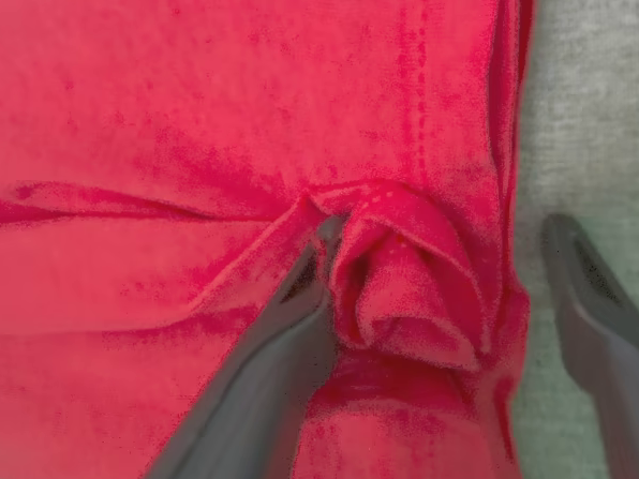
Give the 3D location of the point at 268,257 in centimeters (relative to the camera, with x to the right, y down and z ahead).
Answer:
(-0.9, 0.3, 10.7)

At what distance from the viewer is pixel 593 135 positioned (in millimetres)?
79

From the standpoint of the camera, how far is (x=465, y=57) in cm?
7.9

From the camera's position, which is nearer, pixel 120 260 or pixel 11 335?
pixel 120 260

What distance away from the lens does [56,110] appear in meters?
0.122

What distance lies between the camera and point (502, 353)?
9.3 centimetres

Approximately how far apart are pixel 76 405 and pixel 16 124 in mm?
71

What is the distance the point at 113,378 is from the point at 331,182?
0.079m

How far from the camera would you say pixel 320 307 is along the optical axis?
86 millimetres

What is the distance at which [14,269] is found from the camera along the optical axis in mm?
137

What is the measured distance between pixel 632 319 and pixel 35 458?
0.521ft

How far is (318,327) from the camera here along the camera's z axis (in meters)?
0.085

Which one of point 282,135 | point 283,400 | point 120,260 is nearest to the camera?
point 283,400

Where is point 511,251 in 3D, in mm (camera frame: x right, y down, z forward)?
(34, 2, 89)

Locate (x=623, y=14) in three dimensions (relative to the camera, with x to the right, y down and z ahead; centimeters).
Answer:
(4.7, -3.6, 7.2)

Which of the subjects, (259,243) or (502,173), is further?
(259,243)

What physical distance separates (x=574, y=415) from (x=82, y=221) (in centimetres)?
11.2

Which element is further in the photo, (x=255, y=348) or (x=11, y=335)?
(x=11, y=335)

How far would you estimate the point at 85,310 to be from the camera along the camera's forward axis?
0.130 meters

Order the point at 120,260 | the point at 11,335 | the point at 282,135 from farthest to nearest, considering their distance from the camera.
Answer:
1. the point at 11,335
2. the point at 120,260
3. the point at 282,135

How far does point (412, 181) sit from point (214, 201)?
0.141 ft

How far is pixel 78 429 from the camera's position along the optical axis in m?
0.152

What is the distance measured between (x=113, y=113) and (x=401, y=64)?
63 mm
